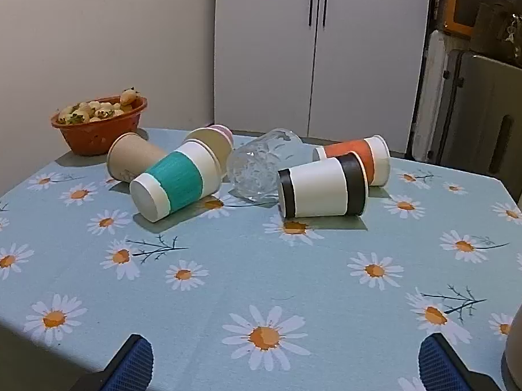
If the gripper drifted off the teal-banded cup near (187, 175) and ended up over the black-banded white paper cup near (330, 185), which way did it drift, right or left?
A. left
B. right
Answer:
B. right
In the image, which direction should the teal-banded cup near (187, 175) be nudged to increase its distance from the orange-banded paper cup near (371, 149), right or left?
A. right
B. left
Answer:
B. left
